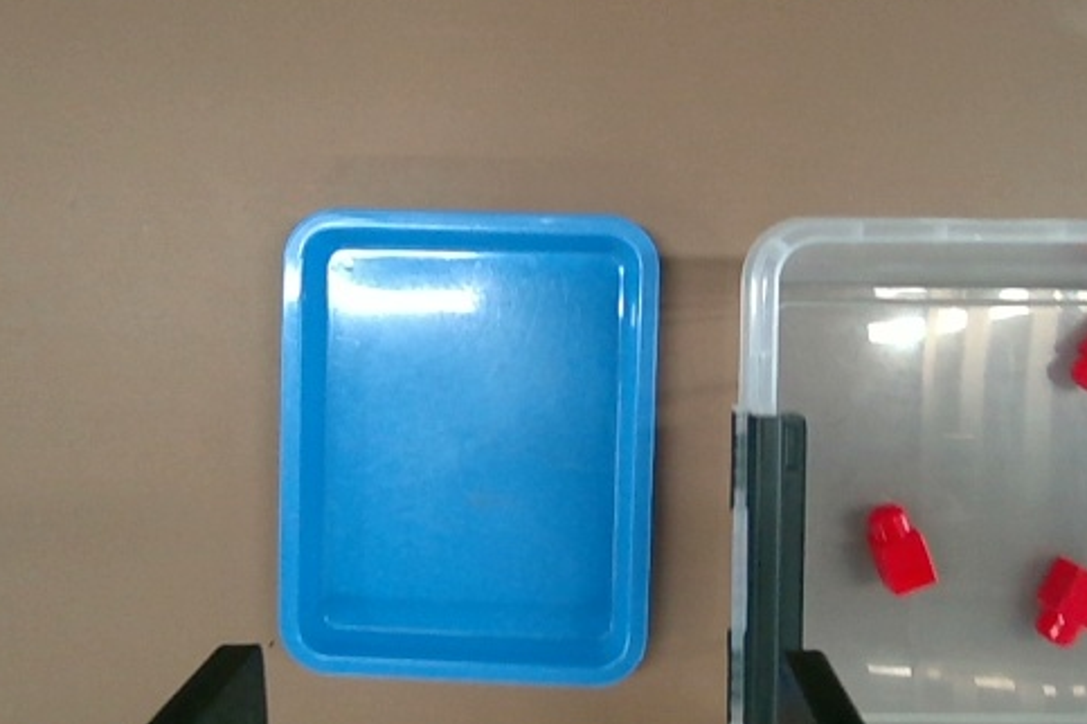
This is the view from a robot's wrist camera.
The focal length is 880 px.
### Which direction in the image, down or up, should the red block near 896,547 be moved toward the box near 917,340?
up

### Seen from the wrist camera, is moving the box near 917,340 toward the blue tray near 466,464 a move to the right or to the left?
left

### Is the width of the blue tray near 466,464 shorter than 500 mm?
yes

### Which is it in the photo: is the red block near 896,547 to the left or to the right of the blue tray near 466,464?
right

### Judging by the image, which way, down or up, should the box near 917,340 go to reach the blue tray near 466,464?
down

